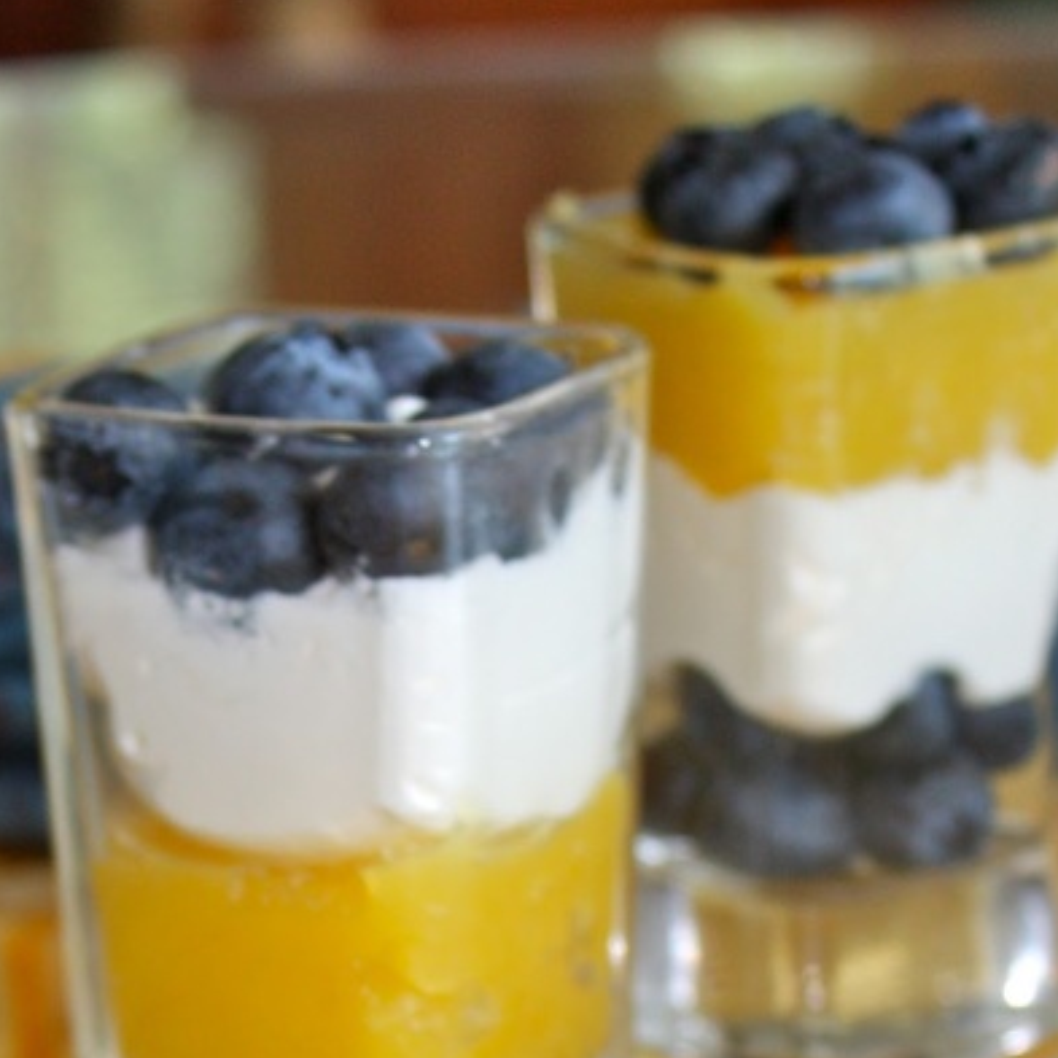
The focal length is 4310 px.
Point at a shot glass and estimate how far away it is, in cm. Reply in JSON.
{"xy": [340, 814], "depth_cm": 33.6}
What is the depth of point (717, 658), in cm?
37.6
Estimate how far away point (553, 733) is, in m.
0.34
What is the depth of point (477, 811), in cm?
33.9
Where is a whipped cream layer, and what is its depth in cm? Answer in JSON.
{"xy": [370, 690], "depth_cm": 33.2}
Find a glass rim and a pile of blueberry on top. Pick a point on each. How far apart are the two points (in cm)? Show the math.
Glass rim: pixel (394, 432), depth ~ 32.5 cm
Pile of blueberry on top: pixel (319, 485), depth ~ 32.8 cm
Gap across the image ~ 0.7 cm
Depth gap = 32.8 - 32.5 = 0.3 cm
Total distance = sqrt(gap across the image**2 + depth gap**2) = sqrt(0.7**2 + 0.3**2) = 0.8 cm
